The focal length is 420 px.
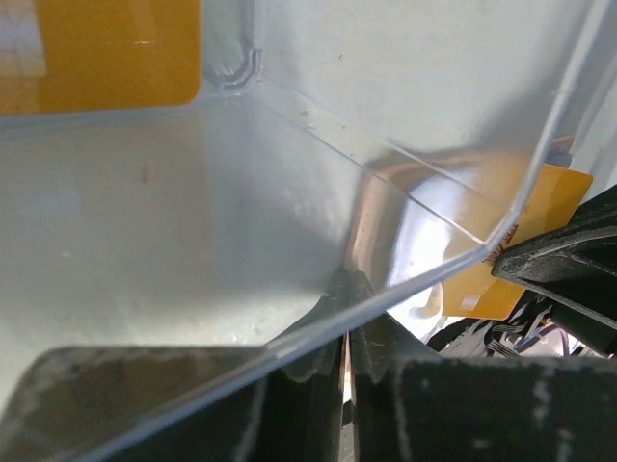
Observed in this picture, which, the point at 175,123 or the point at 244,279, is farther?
the point at 244,279

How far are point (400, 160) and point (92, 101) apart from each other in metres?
0.093

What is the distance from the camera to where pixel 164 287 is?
4.14 inches

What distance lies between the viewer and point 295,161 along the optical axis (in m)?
0.109

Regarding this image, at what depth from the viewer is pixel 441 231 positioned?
17.6 centimetres

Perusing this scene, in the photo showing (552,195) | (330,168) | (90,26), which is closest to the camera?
(90,26)

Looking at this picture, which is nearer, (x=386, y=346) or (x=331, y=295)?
(x=386, y=346)

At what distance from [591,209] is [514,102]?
6.6 centimetres

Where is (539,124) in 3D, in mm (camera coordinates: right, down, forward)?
(111, -51, 188)

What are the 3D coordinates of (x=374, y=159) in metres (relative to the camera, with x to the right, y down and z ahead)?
(0.021, -0.022, 0.129)

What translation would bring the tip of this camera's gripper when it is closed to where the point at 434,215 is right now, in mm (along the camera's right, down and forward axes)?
(39, -26, 18)

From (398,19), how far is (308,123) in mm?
37

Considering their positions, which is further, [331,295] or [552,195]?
[552,195]

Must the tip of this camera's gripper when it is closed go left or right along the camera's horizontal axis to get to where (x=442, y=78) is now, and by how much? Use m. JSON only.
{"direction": "right", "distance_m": 0.029}

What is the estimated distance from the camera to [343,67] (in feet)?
0.340

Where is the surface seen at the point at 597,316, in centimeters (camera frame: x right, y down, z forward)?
(14.0, 4.2, 18.7)

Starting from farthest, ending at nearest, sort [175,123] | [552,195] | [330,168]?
1. [552,195]
2. [330,168]
3. [175,123]

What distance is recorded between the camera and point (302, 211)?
0.121 metres

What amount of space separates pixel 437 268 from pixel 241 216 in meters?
0.115

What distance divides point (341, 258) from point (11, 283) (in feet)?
0.299

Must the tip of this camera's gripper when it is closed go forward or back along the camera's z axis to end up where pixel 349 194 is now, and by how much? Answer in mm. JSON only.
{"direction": "back", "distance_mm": 18}

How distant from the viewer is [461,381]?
3.2cm

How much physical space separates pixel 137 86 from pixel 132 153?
0.016 m

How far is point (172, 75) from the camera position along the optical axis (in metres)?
0.075

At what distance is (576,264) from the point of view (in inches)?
7.18

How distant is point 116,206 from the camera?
3.48 inches

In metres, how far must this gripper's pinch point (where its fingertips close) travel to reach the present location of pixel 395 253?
0.029
